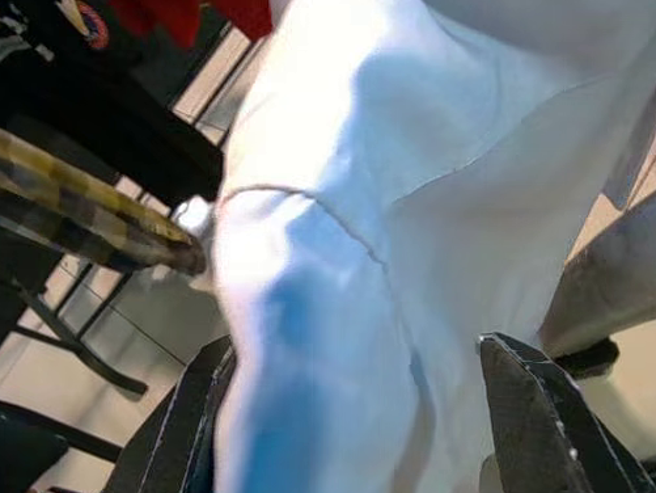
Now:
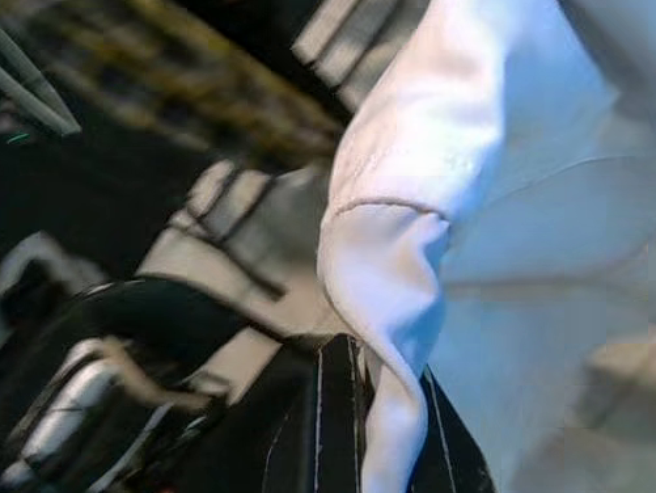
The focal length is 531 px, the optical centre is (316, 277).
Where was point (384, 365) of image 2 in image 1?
moved
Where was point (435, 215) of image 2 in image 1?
moved
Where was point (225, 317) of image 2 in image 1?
[48, 439]
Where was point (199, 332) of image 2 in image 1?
[13, 460]
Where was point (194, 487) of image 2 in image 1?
out of view
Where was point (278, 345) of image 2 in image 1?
[111, 465]
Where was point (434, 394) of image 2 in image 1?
on the gripper
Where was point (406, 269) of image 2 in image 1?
moved
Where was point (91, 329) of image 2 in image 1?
out of view
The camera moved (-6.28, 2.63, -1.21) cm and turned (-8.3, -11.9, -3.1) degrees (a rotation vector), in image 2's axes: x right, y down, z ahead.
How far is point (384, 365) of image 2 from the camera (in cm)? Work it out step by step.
In image 1: it moved, so can't triangulate
Depth by eye ~ 7.1 cm
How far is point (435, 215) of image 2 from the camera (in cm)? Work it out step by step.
In image 1: it moved, so can't triangulate
Depth by eye ~ 7.8 cm
